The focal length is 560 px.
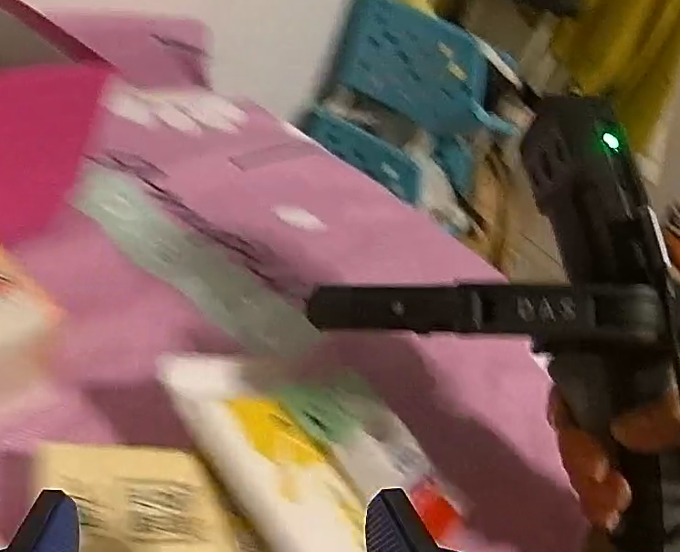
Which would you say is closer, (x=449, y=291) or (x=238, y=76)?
(x=449, y=291)

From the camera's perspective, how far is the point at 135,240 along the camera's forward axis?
0.964ft

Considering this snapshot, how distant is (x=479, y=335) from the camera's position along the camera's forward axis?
0.622ft

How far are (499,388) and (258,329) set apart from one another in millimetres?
169

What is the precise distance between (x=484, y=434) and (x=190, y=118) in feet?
1.128

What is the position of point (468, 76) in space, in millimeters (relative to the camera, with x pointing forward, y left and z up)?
(782, -198, 294)

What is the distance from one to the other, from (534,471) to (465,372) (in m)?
0.076

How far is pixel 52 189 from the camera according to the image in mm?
247

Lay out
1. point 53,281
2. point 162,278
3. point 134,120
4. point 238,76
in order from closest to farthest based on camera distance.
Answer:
point 53,281 < point 162,278 < point 134,120 < point 238,76

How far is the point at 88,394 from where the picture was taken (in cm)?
20.3

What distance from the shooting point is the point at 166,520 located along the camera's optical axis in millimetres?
155

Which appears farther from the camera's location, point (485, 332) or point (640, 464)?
point (640, 464)

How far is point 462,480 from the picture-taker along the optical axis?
0.272 metres

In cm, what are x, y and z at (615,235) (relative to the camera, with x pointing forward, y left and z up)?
(20.6, -11.1, 1.9)

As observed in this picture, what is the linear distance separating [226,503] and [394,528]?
3.61 inches

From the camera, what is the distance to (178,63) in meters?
0.551

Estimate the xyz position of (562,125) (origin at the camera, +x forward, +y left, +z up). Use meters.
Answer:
(0.211, -0.092, 0.062)

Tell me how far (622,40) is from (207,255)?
0.987m

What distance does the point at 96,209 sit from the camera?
296 millimetres

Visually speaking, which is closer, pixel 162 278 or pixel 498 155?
pixel 162 278

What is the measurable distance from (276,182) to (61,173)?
196mm

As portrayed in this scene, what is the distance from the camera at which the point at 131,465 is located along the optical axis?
165 millimetres

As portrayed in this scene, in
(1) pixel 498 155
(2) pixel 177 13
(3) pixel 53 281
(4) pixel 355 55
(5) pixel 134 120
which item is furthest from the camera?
(1) pixel 498 155
